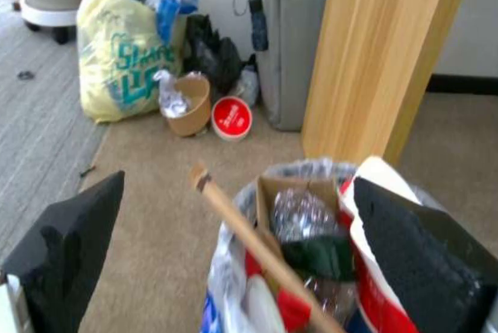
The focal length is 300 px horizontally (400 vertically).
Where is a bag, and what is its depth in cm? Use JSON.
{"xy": [123, 51], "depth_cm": 76.6}
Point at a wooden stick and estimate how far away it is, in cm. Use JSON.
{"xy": [211, 191], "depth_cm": 27.0}
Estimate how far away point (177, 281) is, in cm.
54.1
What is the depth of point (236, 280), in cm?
24.1
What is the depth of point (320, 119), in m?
0.66
